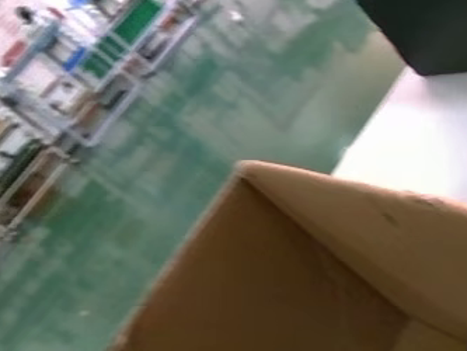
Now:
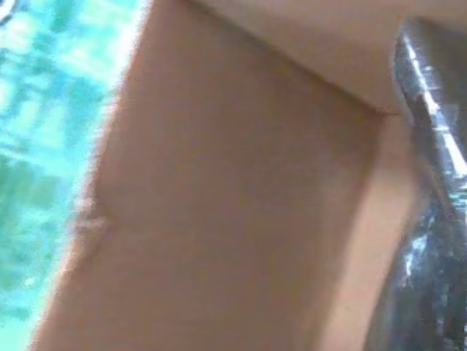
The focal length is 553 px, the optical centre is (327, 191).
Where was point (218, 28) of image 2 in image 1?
[276, 219]
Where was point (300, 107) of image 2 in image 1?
[331, 294]
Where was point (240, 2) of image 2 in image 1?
[297, 209]
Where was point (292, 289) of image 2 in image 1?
out of view
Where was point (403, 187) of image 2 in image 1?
out of view
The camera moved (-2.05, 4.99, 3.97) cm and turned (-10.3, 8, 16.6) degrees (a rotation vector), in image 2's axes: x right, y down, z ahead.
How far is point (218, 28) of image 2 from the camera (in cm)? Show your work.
In image 1: (276, 219)
Lens distortion: small
Corrected for the turn = (276, 219) rotated by (10.3, -8, -16.6) degrees = (193, 145)
Shift in y = 145 - 28 = 117 px
Pixels from centre = 145 - 191 = -46 px
Depth = (focal length * move down - pixels from centre * move ahead) / shift = (553 * 4.99 - (-46) * 3.97) / 117 = (2759.47 - (-182.62)) / 117 = 2942.09 / 117 = 25.1 cm
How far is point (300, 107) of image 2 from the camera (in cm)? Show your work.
In image 1: (331, 294)
Lens distortion: small
Corrected for the turn = (331, 294) rotated by (10.3, -8, -16.6) degrees = (270, 201)
Shift in y = 201 - 107 = 94 px
Pixels from centre = 201 - 191 = 10 px
Depth = (focal length * move down - pixels from centre * move ahead) / shift = (553 * 4.99 - 10 * 3.97) / 94 = (2759.47 - 39.7) / 94 = 2719.77 / 94 = 28.9 cm
